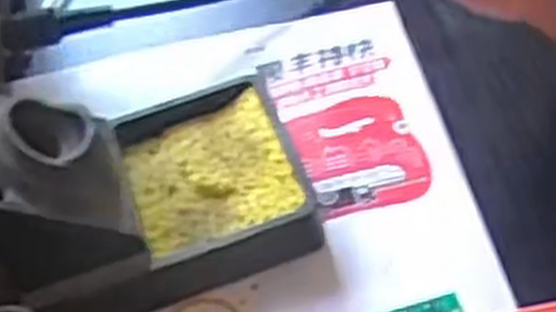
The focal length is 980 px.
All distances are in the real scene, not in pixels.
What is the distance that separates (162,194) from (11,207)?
0.237 feet

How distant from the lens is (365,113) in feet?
1.313

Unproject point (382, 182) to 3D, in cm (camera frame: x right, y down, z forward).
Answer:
(4.0, 1.0, 37.9)

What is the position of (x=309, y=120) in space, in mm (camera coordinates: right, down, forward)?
(13, -14, 400)

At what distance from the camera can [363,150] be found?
390 millimetres

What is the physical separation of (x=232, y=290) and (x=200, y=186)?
39 mm

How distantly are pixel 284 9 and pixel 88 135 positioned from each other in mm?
152

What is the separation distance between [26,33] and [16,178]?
10.8 centimetres

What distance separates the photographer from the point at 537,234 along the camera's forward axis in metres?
0.469

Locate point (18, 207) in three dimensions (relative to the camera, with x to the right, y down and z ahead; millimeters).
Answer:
(-81, 16, 302)

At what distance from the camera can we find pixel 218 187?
359 mm

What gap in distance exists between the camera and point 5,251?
0.308m

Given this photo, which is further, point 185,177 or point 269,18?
point 269,18

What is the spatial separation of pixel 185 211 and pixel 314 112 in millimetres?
78

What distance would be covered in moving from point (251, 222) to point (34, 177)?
83 millimetres

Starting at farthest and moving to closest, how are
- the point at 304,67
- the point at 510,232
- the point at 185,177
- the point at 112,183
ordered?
the point at 510,232, the point at 304,67, the point at 185,177, the point at 112,183

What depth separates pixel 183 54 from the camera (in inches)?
17.04

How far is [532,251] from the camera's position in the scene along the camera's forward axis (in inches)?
18.57

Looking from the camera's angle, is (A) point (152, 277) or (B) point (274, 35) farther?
(B) point (274, 35)

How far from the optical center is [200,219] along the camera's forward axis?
13.92 inches

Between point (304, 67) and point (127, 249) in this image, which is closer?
point (127, 249)

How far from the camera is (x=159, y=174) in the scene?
366 millimetres

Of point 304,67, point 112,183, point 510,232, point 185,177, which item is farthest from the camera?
point 510,232
